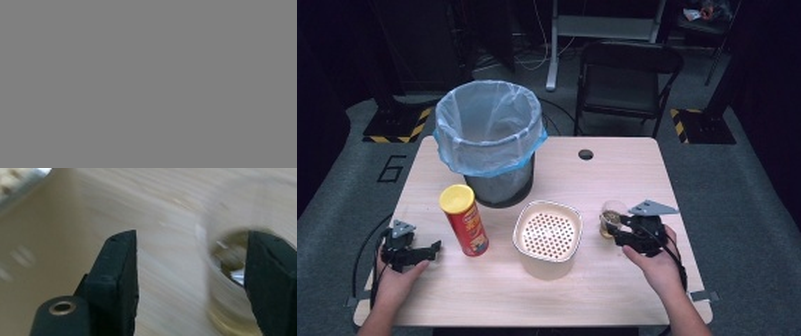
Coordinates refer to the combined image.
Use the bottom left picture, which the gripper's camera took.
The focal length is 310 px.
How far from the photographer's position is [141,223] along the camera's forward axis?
269mm

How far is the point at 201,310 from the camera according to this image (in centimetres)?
22.4

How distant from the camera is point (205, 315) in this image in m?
0.222

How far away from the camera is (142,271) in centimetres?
24.4

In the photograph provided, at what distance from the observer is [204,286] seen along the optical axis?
233mm

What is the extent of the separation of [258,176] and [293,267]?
23.4cm

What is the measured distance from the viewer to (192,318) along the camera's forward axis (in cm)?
22.2

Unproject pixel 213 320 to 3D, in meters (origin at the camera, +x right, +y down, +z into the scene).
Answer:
(0.045, 0.047, 0.215)

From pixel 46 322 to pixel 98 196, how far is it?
9.24 inches

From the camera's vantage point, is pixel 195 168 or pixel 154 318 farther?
pixel 195 168

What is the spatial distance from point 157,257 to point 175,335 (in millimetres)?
63

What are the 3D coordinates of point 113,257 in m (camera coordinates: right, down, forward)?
(-0.009, 0.001, 0.085)

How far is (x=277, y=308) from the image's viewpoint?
3.08 inches

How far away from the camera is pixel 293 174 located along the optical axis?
0.284 m

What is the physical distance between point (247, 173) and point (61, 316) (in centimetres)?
26.4

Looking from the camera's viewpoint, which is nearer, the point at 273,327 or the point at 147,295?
the point at 273,327

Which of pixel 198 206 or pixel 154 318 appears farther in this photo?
pixel 198 206
